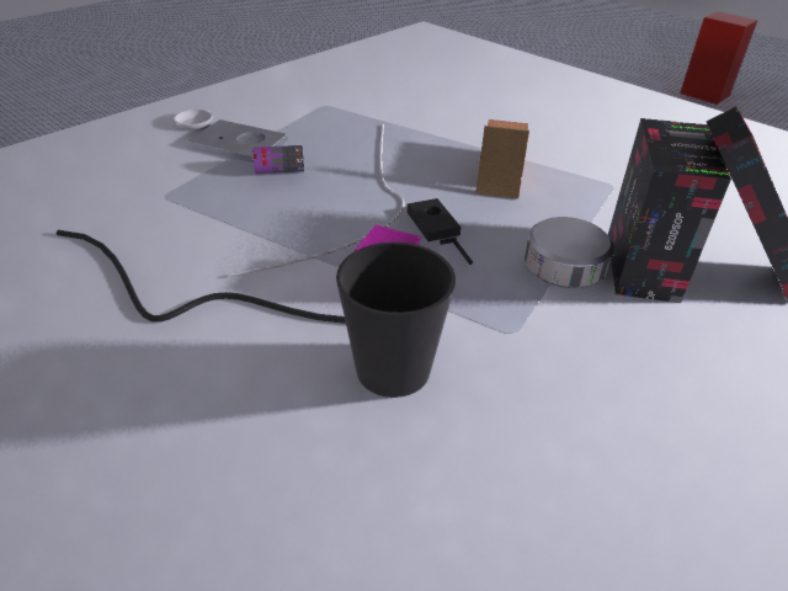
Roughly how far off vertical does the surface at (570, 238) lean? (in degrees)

90°

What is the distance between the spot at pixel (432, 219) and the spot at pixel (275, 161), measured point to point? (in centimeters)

22 cm

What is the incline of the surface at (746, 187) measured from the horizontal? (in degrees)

90°

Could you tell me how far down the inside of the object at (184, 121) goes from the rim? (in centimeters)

1 cm

